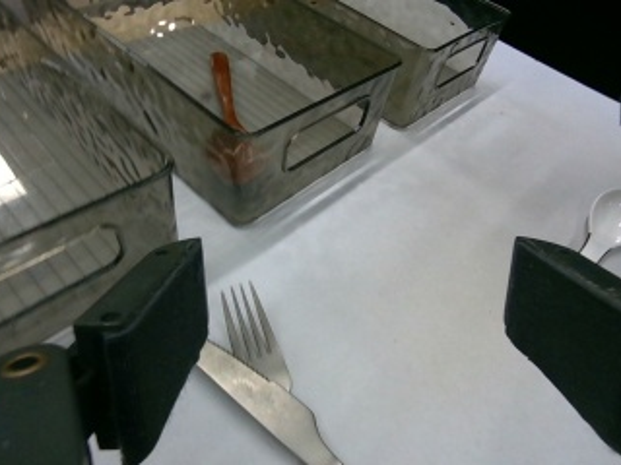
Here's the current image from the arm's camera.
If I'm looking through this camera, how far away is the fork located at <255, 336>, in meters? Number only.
0.231
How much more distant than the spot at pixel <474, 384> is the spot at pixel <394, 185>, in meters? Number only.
0.096
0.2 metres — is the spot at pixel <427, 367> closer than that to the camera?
no
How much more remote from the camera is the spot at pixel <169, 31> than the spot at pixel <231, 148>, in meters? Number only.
0.190
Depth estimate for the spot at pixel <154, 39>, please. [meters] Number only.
0.407
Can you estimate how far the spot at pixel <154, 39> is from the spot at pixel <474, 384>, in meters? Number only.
0.402
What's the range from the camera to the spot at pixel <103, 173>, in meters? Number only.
0.288
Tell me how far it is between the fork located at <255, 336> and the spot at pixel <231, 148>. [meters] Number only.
0.103
